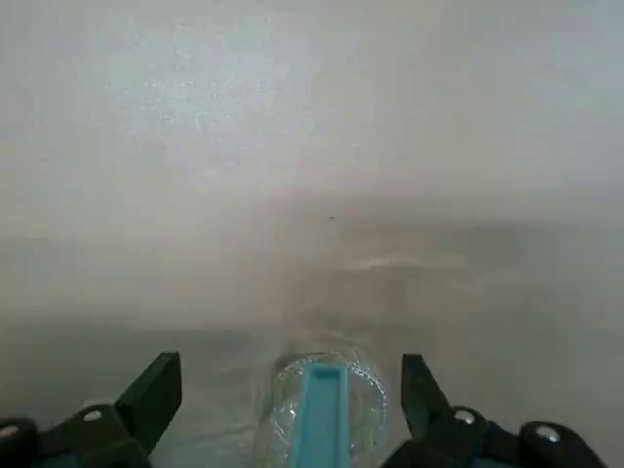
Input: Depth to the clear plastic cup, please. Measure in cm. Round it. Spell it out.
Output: Twenty-four centimetres.
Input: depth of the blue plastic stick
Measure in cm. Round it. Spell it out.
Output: Fifteen centimetres.
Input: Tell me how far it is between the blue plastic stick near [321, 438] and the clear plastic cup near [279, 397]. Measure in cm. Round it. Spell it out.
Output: Ten centimetres.
